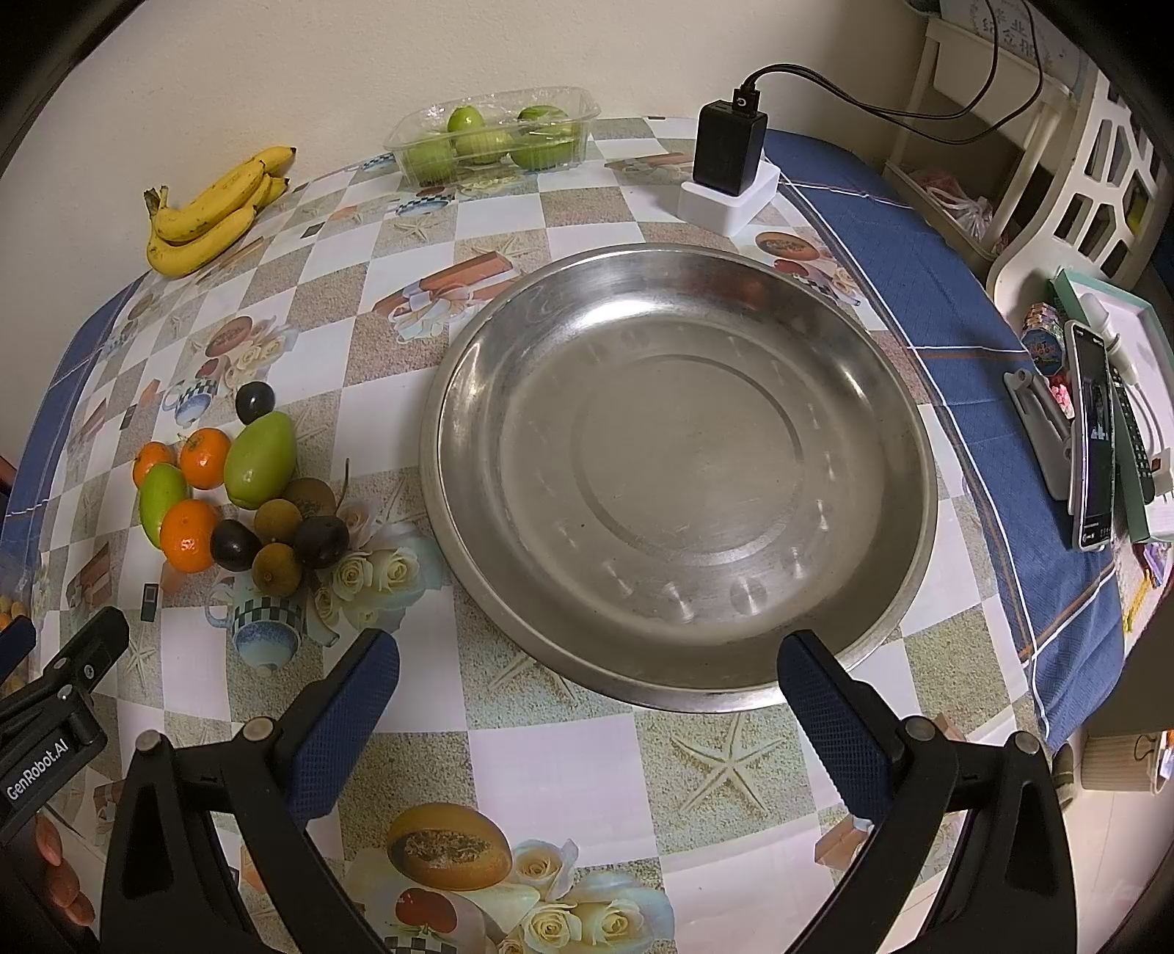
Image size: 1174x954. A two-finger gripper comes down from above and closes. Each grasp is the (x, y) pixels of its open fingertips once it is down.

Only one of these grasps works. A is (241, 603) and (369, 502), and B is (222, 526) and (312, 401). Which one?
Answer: A

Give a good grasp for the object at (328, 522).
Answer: [[228, 503], [321, 458]]

